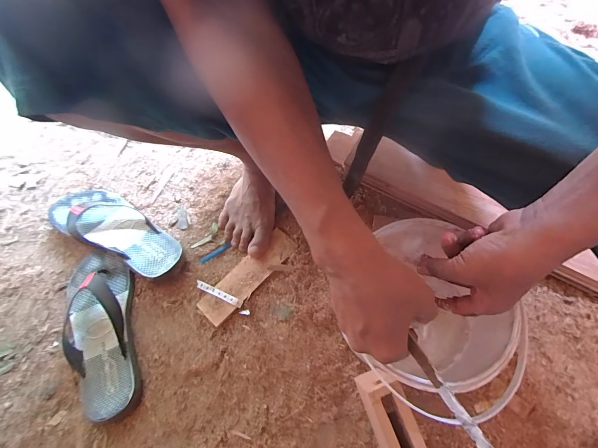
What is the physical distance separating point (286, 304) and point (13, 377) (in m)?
0.423

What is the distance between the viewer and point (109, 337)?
1.547ft

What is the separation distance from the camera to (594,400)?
0.437m

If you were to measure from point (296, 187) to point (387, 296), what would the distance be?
11.4 cm

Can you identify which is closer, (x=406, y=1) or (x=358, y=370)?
(x=406, y=1)

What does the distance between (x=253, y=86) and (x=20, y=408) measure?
1.860 feet

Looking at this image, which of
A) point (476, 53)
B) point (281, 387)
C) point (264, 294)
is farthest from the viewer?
point (264, 294)

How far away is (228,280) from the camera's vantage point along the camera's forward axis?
0.522 metres

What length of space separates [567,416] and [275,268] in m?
0.475

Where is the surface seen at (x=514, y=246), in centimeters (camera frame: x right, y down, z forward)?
(18.2, 1.9, 25.4)

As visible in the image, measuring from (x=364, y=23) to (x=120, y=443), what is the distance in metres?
0.589

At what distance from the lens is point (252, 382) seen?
457 mm

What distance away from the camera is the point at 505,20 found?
0.334 meters

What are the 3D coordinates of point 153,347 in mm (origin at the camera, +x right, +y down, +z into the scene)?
(-231, 196, 478)

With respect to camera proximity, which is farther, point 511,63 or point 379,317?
point 511,63

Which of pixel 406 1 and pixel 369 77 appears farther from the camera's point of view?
pixel 369 77

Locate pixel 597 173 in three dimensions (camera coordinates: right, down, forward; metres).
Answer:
(0.226, -0.039, 0.228)

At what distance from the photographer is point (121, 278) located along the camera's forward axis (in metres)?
0.511

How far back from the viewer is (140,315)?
500 millimetres

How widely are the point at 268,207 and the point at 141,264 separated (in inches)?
9.28

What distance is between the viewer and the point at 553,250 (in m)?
0.242

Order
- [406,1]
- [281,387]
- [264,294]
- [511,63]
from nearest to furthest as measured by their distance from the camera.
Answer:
[406,1] < [511,63] < [281,387] < [264,294]

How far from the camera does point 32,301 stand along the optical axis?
504 millimetres
